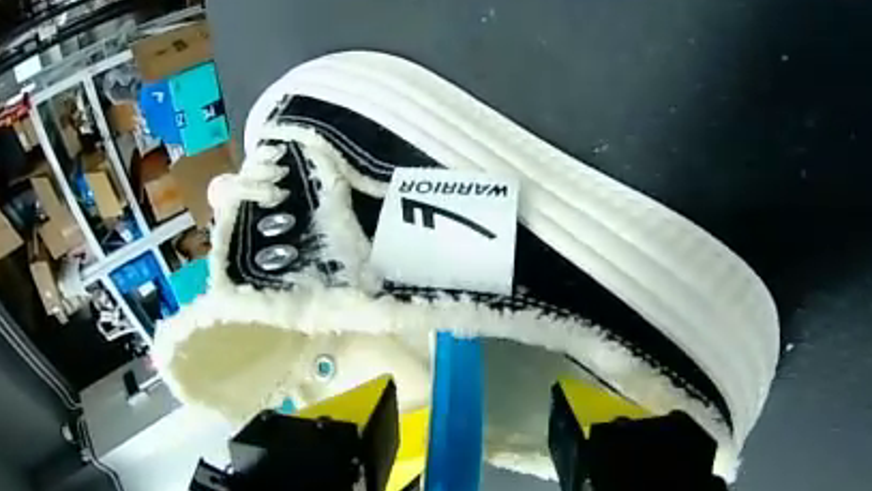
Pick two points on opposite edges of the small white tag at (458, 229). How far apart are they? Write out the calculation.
True size ~ 3.5 cm
Edge pixels: (378, 223), (515, 234)
Size in pixels = sqrt((515 - 378)**2 + (234 - 223)**2) = 137 px
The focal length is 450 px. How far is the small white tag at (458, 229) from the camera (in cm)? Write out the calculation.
Depth = focal length * true size / size in pixels = 450 * 3.5 / 137 = 11.5 cm
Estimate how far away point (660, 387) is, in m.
0.09
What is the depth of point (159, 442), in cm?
288.1
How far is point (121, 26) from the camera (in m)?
1.85
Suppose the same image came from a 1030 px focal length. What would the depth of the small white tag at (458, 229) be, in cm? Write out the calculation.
Depth = focal length * true size / size in pixels = 1030 * 3.5 / 137 = 26.3 cm
